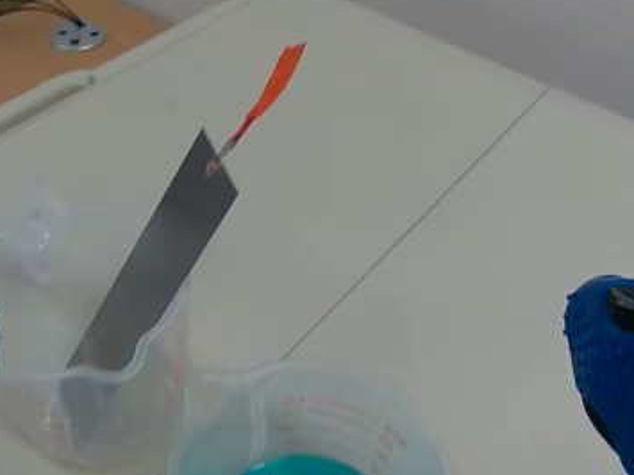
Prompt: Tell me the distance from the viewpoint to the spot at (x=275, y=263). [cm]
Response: 41 cm

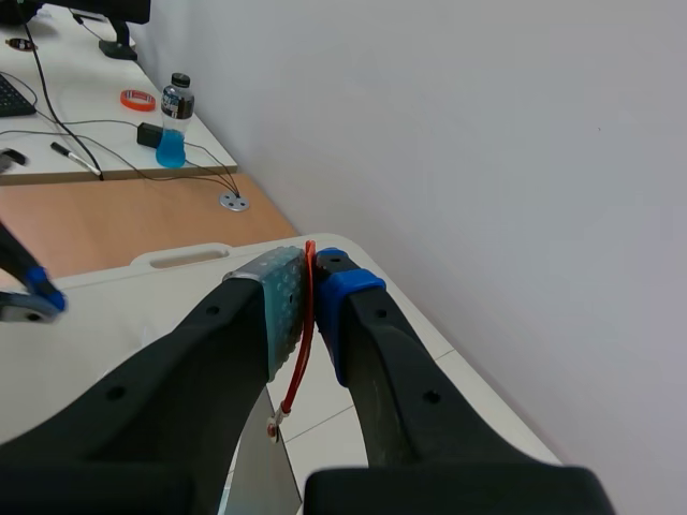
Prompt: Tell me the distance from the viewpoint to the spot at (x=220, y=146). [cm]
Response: 118 cm

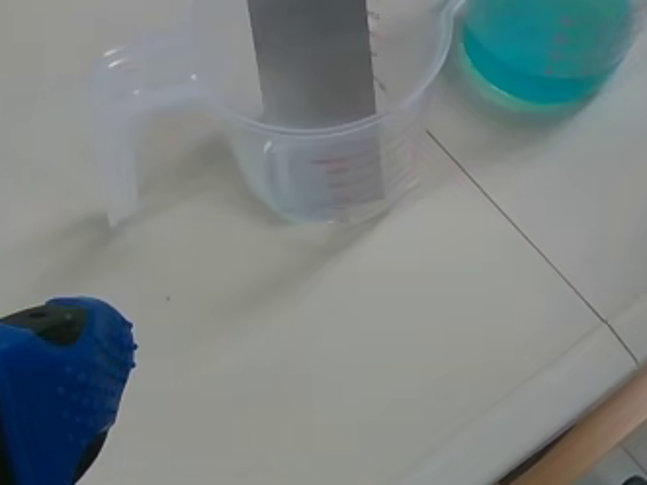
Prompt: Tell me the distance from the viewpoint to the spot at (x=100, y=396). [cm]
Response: 10 cm

